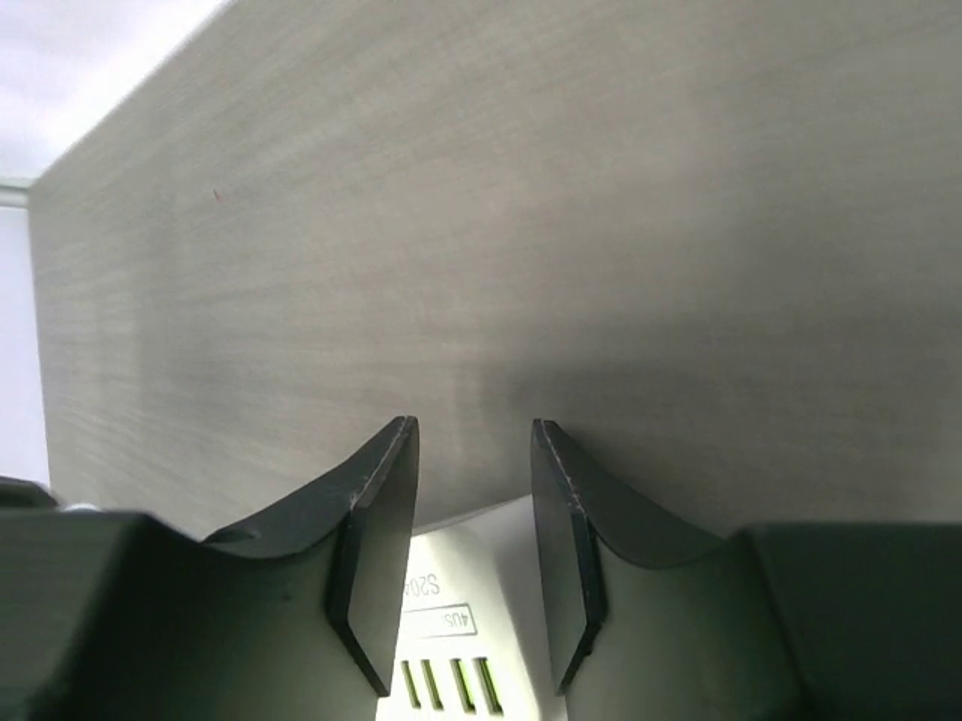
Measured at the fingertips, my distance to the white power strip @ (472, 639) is 4.8 centimeters.
